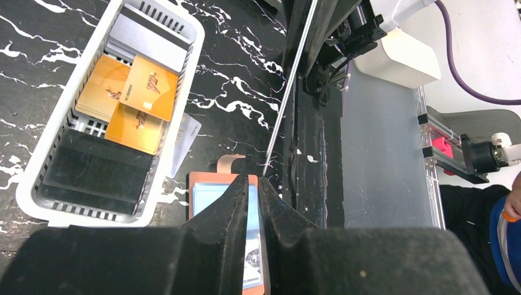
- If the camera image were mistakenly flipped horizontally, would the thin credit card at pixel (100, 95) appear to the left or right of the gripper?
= right
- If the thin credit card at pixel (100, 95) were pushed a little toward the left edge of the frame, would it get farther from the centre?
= yes
